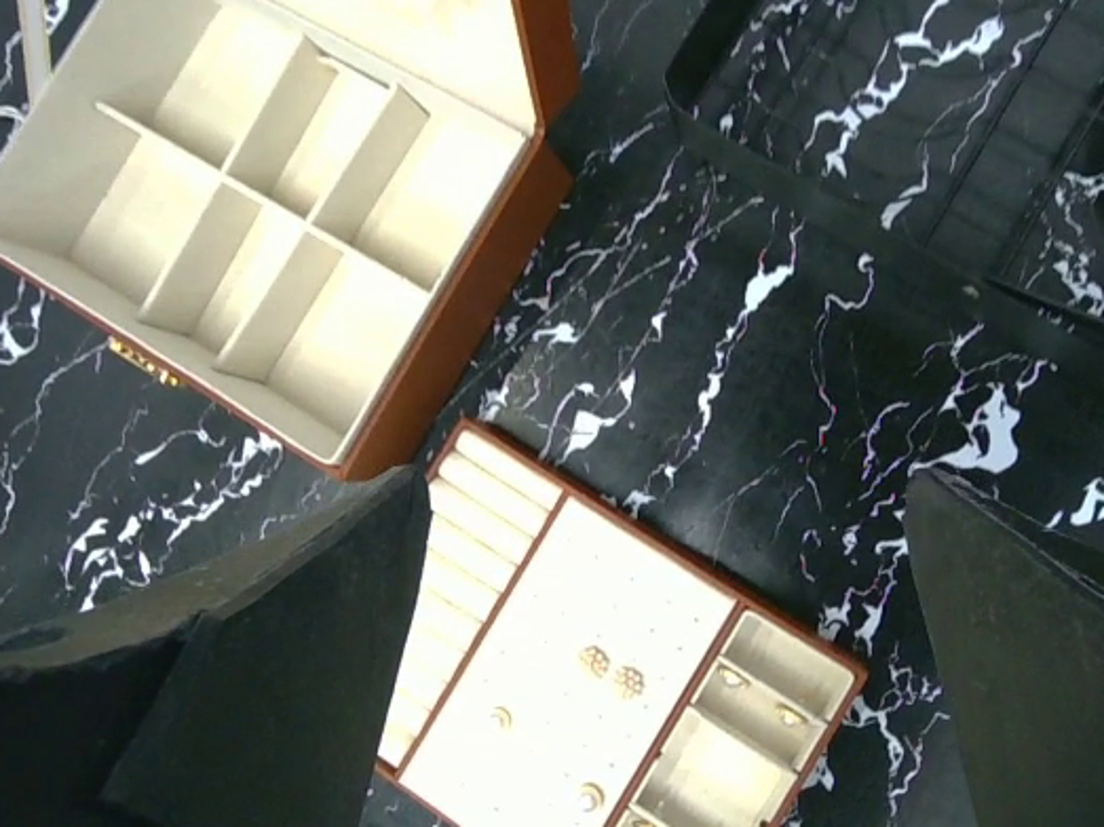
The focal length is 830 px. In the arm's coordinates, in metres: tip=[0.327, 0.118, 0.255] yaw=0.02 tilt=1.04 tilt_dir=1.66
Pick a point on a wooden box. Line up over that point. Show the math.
Wooden box: pixel (281, 171)
Where the gripper would land: (726, 500)
Error right in the picture: about -0.229 m
Error up in the picture: about 0.170 m
Picture right, in the arm's axes = (cos(yaw), sin(yaw)) = (cos(0.02), sin(0.02)) = (1.000, 0.020)
Picture up, in the arm's axes = (-sin(yaw), cos(yaw)) = (-0.020, 1.000)
Move = error right * picture right + error up * picture up = -0.229 * (1.000, 0.020) + 0.170 * (-0.020, 1.000) = (-0.232, 0.165) m
Target = tip + move = (0.327, 0.118) + (-0.232, 0.165) = (0.095, 0.283) m
Length of the move = sqrt((-0.232)^2 + 0.165^2) = 0.285 m
Already lined up (within 0.02 m)? 0.285 >= 0.02, so no
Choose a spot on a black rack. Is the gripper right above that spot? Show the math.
Black rack: pixel (934, 51)
Where the gripper would land: (726, 500)
Error right in the picture: about 0.104 m
Error up in the picture: about 0.216 m
Picture right, in the arm's axes = (cos(yaw), sin(yaw)) = (cos(0.02), sin(0.02)) = (1.000, 0.020)
Picture up, in the arm's axes = (-sin(yaw), cos(yaw)) = (-0.020, 1.000)
Move = error right * picture right + error up * picture up = 0.104 * (1.000, 0.020) + 0.216 * (-0.020, 1.000) = (0.100, 0.218) m
Target = tip + move = (0.327, 0.118) + (0.100, 0.218) = (0.427, 0.336) m
Length of the move = sqrt(0.100^2 + 0.218^2) = 0.240 m
Lined up (within 0.02 m)? 0.240 >= 0.02, so no
